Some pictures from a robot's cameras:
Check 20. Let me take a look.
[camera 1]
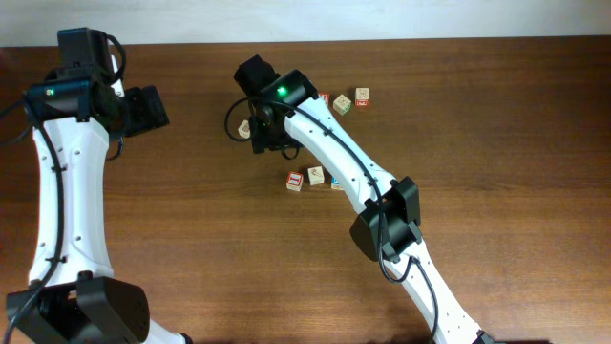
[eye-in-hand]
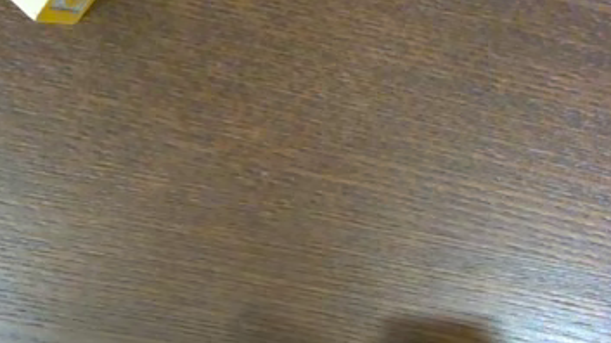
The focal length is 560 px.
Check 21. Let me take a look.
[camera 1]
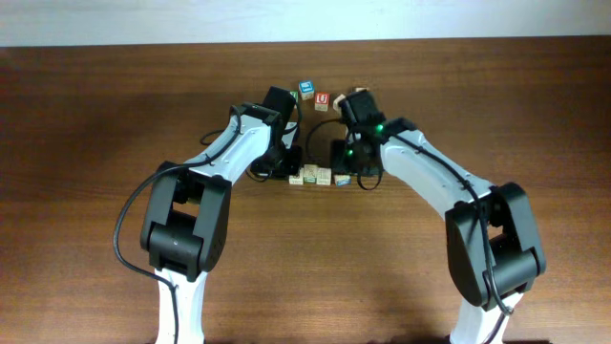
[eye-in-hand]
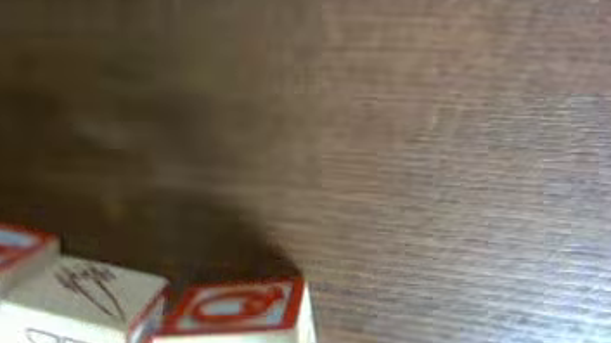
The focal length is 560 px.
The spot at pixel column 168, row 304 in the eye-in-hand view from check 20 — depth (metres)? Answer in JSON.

{"result_m": 0.178}

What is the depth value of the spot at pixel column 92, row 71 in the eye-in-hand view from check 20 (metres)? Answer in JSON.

{"result_m": 0.161}

